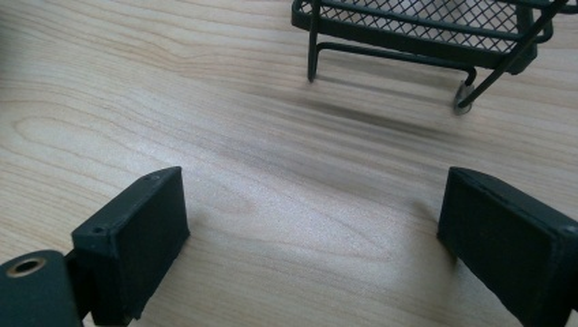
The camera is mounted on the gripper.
depth at the spot at (77, 158) (m)	0.113
the spot at (554, 177) z distance from camera (m)	0.108
the spot at (120, 22) z-depth (m)	0.151
Euclidean the spot at (293, 277)–the spot at (77, 158) (m)	0.094
